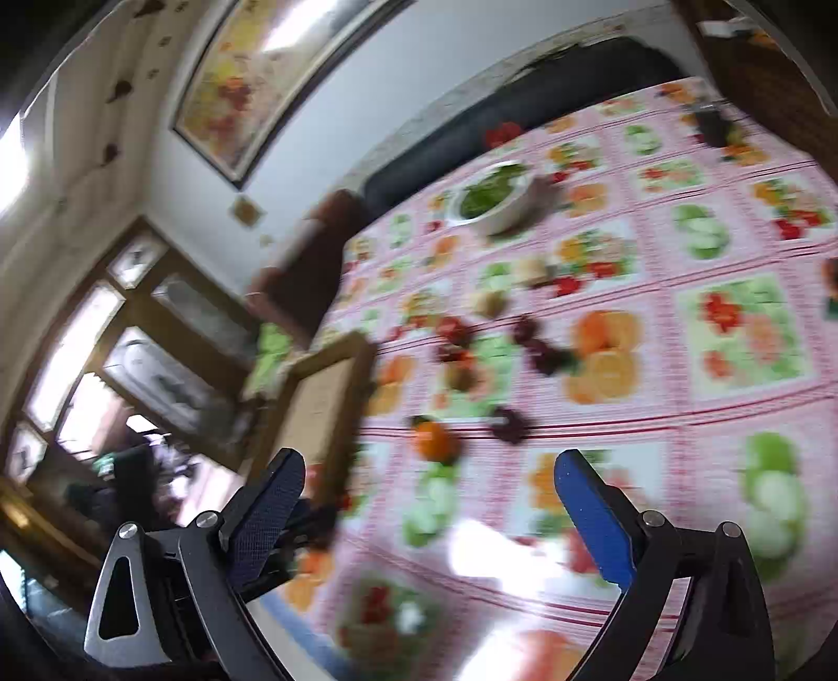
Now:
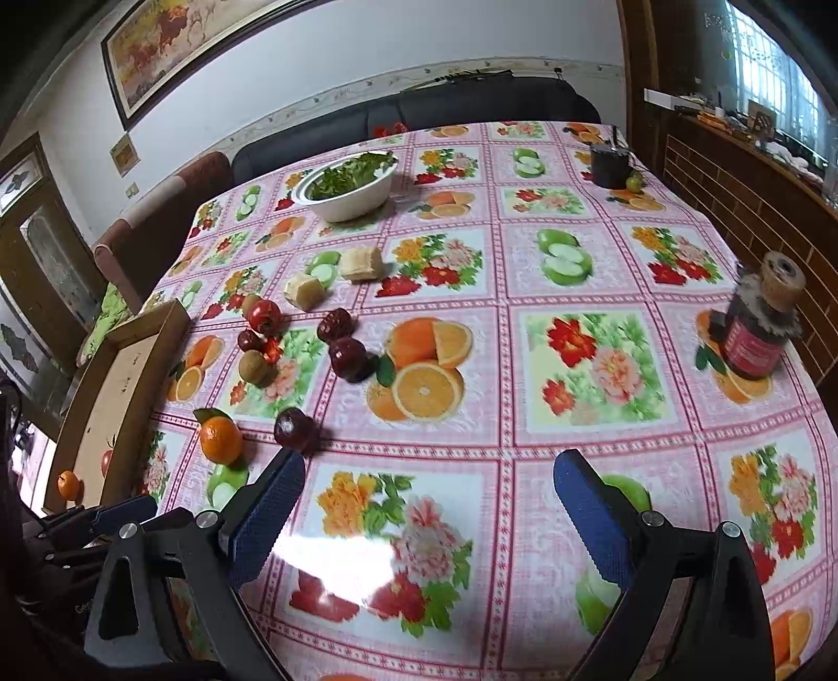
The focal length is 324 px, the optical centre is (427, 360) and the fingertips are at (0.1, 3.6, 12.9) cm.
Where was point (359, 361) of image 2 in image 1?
[552, 357]
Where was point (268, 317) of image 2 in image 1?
[460, 330]
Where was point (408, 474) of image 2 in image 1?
[605, 448]
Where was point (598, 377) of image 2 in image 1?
[747, 343]
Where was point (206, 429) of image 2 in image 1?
[423, 433]
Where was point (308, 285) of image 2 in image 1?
[491, 297]
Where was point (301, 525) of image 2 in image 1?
[513, 503]
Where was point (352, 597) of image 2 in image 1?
[549, 560]
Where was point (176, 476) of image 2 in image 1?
[386, 478]
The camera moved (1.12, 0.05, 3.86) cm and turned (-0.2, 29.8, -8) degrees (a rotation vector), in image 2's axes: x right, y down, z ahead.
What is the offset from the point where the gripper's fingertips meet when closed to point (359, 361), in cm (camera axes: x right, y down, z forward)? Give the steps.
Match in image 1: (552, 357)
Lens distortion: too large to triangulate
Estimated depth ≈ 21.4 cm
Right of the camera = (x − centre x) × depth ÷ focal length = (359 − 427) × 21.4 ÷ 324 = -4.5 cm
Down from the camera = (y − centre y) × depth ÷ focal length = (361 − 360) × 21.4 ÷ 324 = 0.1 cm
Offset = (right, down, depth) − fingertips = (-4.5, 0.1, 21.4) − (0.1, 3.6, 12.9) = (-4.6, -3.5, 8.5) cm
Between the fingers? no
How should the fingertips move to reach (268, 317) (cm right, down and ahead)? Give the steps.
Match in image 1: (460, 330)
Lens distortion: too large to triangulate
Estimated depth ≈ 26.0 cm
Right of the camera ≈ -14.1 cm
Down from the camera ≈ -3.8 cm
Offset = (right, down, depth) − fingertips = (-14.1, -3.8, 26.0) − (0.1, 3.6, 12.9) = (-14.2, -7.4, 13.1) cm
Between the fingers? no
